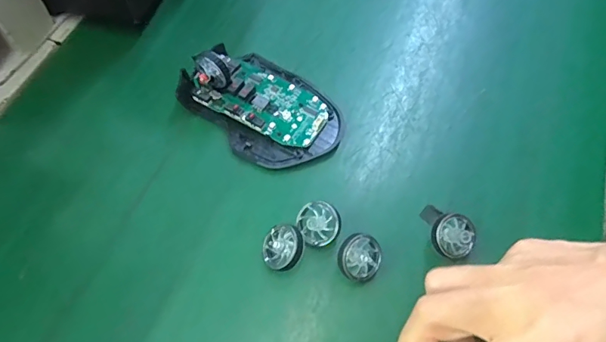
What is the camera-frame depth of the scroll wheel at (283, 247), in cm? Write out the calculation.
Edge pixels: (282, 223), (282, 271)
Physical size parallel to the image plane: about 2.7 cm
Size in the image = 271 - 223 = 48 px
Focal length: about 440 px
Depth = focal length * physical size / size in the image = 440 * 2.7 / 48 = 24.8 cm
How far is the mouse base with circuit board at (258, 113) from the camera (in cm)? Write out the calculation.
Edge pixels: (194, 54), (319, 157)
Physical size parallel to the image plane: about 11.1 cm
Size in the image = sqrt((319 - 194)^2 + (157 - 54)^2) = 162 px
Depth = focal length * physical size / size in the image = 440 * 11.1 / 162 = 30.1 cm
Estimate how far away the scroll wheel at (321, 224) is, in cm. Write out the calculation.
Edge pixels: (318, 200), (318, 247)
Physical size parallel to the image plane: about 2.8 cm
Size in the image = 247 - 200 = 47 px
Depth = focal length * physical size / size in the image = 440 * 2.8 / 47 = 26.2 cm
